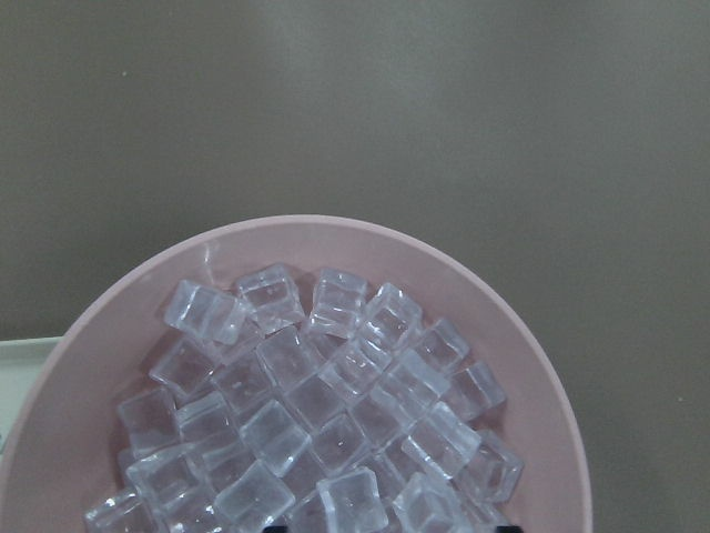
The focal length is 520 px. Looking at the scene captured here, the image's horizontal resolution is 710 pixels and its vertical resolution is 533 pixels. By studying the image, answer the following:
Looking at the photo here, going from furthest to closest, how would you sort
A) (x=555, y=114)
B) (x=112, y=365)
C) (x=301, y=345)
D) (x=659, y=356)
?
(x=555, y=114) → (x=659, y=356) → (x=301, y=345) → (x=112, y=365)

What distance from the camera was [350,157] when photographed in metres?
0.32

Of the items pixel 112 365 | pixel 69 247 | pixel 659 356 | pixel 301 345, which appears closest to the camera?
pixel 112 365

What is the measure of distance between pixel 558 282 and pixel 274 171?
18.6 centimetres

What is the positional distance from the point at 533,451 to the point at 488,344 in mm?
46

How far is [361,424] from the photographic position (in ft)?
0.73

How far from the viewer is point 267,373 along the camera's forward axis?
0.735 feet

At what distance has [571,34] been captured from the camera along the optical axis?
37.5 centimetres

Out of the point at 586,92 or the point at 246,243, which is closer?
the point at 246,243

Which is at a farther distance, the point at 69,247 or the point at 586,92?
the point at 586,92

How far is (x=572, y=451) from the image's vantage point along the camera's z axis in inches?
7.41

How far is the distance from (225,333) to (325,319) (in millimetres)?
44

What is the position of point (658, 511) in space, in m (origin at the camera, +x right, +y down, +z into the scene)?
(0.170, 0.136, 0.288)

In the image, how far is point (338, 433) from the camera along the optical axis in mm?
220

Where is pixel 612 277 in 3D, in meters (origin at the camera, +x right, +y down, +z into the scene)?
(0.162, 0.005, 0.325)

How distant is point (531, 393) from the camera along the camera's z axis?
0.671 feet

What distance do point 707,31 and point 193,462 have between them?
46.7 cm

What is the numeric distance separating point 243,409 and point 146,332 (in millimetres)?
51

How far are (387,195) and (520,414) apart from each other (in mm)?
155

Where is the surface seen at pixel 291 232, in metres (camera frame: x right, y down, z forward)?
(-0.025, -0.014, 0.202)

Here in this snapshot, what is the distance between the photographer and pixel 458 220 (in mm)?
320

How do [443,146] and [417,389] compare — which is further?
[443,146]

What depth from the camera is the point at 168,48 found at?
1.063 feet
